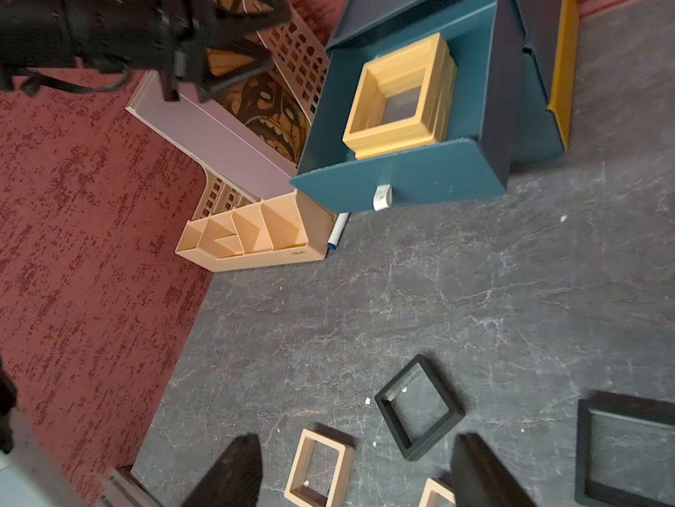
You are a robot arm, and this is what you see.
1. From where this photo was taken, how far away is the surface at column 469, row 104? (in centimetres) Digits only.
32.3
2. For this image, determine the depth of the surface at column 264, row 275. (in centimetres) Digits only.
68.1
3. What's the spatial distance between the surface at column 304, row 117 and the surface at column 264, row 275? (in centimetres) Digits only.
26.8
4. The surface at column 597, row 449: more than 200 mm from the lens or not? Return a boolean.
true
